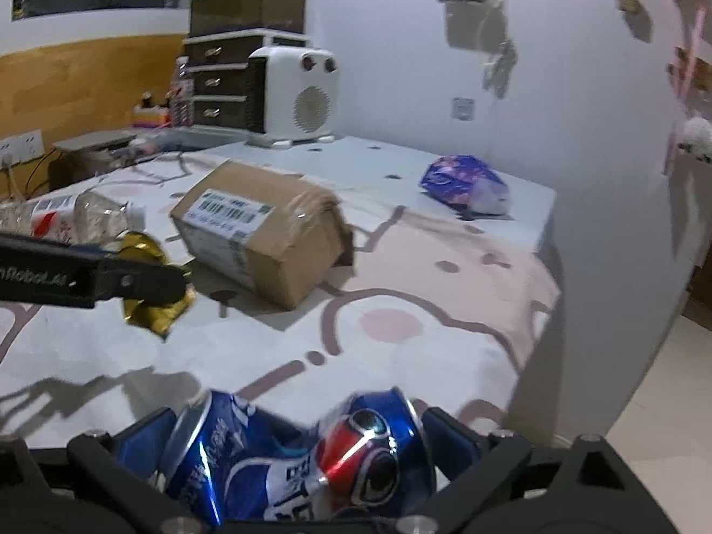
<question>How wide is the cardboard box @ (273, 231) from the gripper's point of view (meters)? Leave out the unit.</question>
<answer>0.098</answer>
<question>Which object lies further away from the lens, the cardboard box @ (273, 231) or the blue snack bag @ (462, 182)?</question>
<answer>blue snack bag</answer>
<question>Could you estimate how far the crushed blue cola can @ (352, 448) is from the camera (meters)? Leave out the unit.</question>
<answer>0.107</answer>
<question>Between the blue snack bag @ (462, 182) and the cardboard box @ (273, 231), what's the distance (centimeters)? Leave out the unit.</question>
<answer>37.0</answer>
